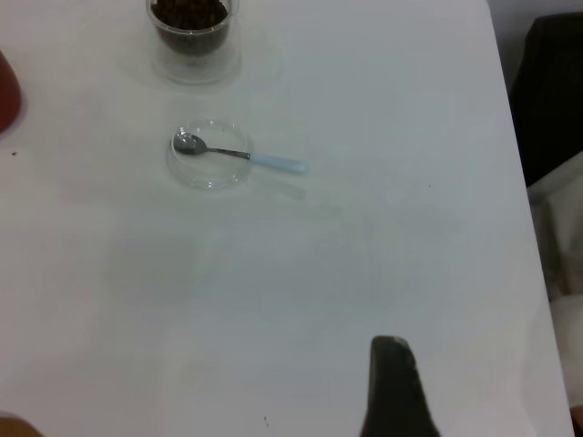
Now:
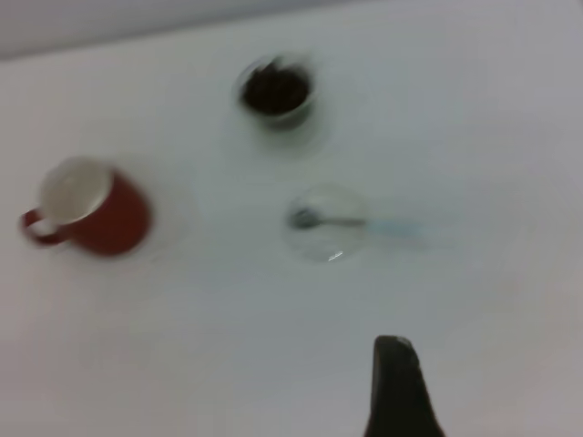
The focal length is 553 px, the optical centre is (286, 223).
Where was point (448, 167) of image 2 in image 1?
[338, 128]
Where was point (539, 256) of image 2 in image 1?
[404, 217]
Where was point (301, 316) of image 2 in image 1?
[166, 234]
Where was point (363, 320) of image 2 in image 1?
[230, 247]
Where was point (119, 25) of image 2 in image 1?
out of view
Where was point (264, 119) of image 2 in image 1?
[169, 30]
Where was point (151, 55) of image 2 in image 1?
out of view
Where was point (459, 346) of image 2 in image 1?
[318, 283]
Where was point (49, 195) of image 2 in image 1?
out of view
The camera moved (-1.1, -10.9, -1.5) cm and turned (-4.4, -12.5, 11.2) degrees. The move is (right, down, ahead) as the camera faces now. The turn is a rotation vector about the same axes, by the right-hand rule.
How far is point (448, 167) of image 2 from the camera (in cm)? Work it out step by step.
Same point in image 1: (338, 128)
Lens distortion: small
With the camera's turn undone = (338, 128) rotated by (4.4, 12.5, -11.2) degrees = (440, 58)
Disparity in y = 58 - 167 = -109 px
Pixels from centre = 58 - 223 = -165 px
Depth = (focal length * move down - pixels from centre * move ahead) / disparity = (553 * (-10.9) - (-165) * (-1.5)) / (-109) = (-6027.7 - 247.5) / (-109) = -6275.2 / (-109) = 57.6 cm
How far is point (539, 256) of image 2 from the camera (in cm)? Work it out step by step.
Same point in image 1: (404, 217)
Lens distortion: small
With the camera's turn undone = (404, 217) rotated by (4.4, 12.5, -11.2) degrees = (531, 135)
Disparity in y = 135 - 256 = -121 px
Pixels from centre = 135 - 223 = -88 px
Depth = (focal length * move down - pixels from centre * move ahead) / disparity = (553 * (-10.9) - (-88) * (-1.5)) / (-121) = (-6027.7 - 132) / (-121) = -6159.7 / (-121) = 50.9 cm
